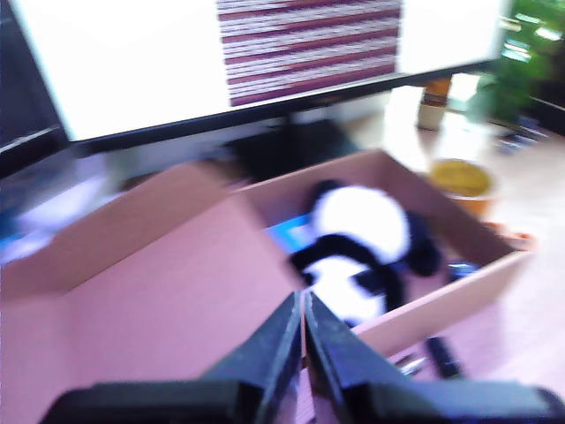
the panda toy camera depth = 36.2 centimeters
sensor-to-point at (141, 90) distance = 38.7 centimeters
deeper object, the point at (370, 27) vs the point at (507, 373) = The point at (370, 27)
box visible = Yes
